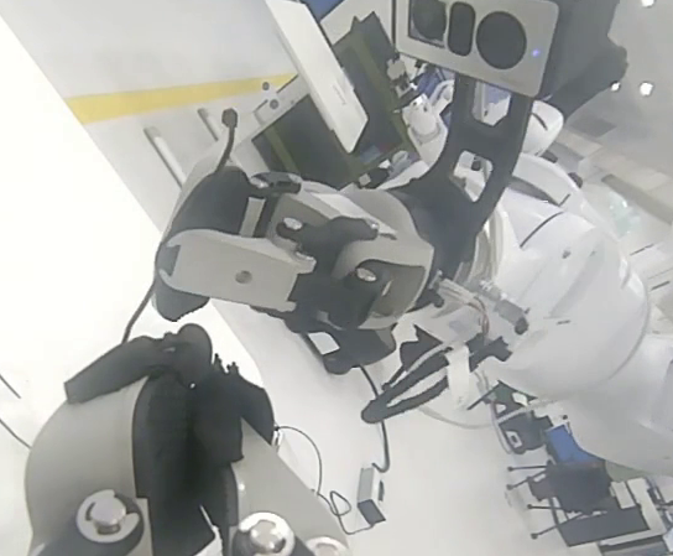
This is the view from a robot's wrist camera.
Quick one: depth of point [245, 24]? Reply in plain English.
=> About 476.0 centimeters.
Depth reading at point [353, 530]? Reply in plain English.
=> That's 220.8 centimeters.
How far back from the lens is point [496, 255]? Reply in plain English.
=> I'd say 30.6 centimeters.
